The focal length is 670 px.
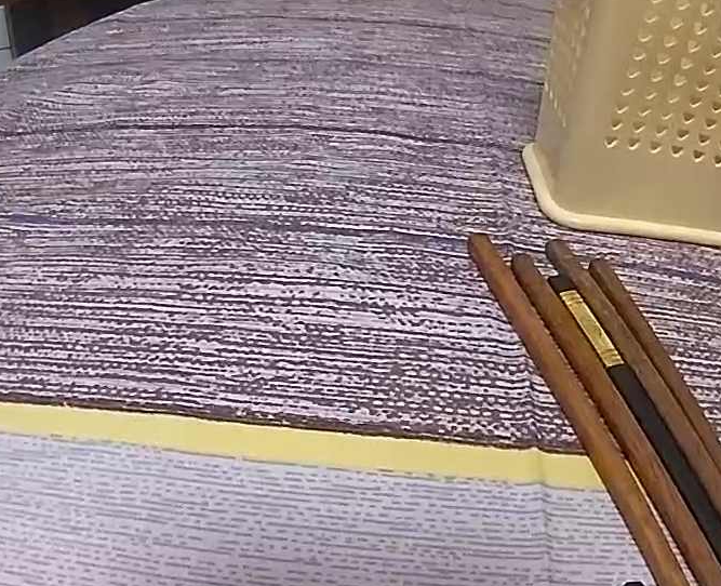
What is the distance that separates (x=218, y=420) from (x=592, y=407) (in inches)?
3.89

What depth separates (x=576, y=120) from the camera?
0.217 m

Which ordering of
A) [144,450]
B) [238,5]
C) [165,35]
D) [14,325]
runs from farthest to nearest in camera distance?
[238,5]
[165,35]
[14,325]
[144,450]

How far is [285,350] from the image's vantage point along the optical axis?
185mm

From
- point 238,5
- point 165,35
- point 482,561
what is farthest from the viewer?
point 238,5

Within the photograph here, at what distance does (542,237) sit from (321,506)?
133mm

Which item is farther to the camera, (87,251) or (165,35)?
(165,35)

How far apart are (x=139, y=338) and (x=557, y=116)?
16.7cm

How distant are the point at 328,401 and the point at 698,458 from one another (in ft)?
0.325

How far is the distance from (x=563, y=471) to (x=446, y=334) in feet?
0.180

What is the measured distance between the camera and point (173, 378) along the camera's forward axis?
17.6 centimetres

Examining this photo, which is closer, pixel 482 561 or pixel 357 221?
pixel 482 561

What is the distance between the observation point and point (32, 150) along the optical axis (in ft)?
0.917

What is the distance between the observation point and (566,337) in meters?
0.185

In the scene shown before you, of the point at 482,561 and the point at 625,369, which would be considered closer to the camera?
the point at 482,561

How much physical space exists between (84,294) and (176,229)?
41 mm

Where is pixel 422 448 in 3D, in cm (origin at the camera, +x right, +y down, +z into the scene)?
(1.5, 3.8, 16.1)

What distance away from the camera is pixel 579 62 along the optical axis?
206 mm

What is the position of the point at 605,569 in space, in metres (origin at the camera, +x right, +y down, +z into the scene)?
(0.056, 0.062, 0.135)

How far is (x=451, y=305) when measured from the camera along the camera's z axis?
0.200 meters

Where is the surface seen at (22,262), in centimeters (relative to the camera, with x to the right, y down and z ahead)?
(-12.0, -1.6, 21.5)

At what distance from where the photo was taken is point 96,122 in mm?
296

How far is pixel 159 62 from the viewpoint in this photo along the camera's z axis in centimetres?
35.1
